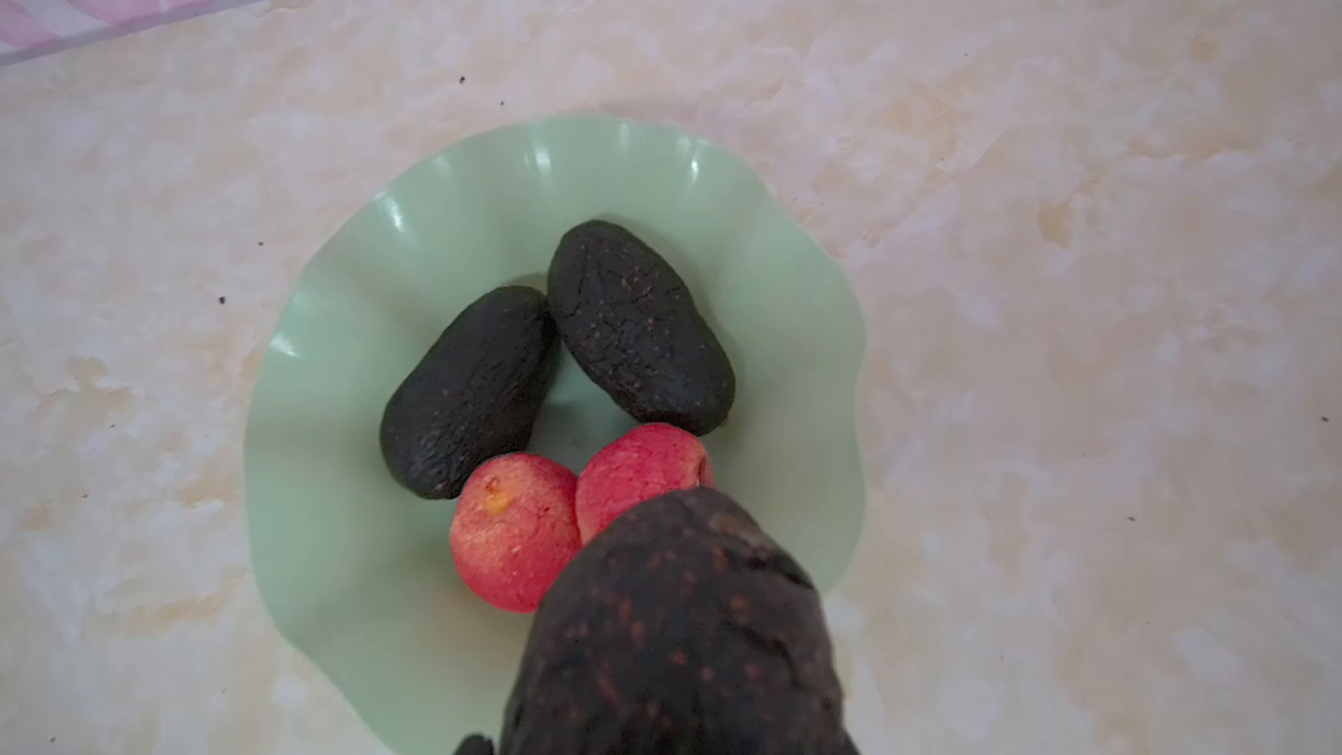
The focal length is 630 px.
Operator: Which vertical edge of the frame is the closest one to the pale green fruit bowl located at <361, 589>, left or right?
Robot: left
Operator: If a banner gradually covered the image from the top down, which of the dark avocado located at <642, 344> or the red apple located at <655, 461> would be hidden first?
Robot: the dark avocado
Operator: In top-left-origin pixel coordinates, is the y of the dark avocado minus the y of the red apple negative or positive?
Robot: negative
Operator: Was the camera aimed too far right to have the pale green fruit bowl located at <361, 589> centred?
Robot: yes
